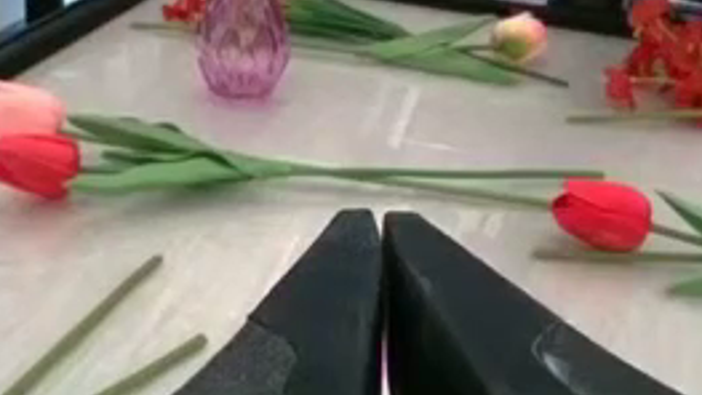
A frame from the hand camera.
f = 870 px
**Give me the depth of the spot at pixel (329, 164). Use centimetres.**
49.2

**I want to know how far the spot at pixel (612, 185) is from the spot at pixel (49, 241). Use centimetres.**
27.2

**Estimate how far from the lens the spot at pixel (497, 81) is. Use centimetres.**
61.7

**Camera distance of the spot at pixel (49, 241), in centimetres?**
40.3

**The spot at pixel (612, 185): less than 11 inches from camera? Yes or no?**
no

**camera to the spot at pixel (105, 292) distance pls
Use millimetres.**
376

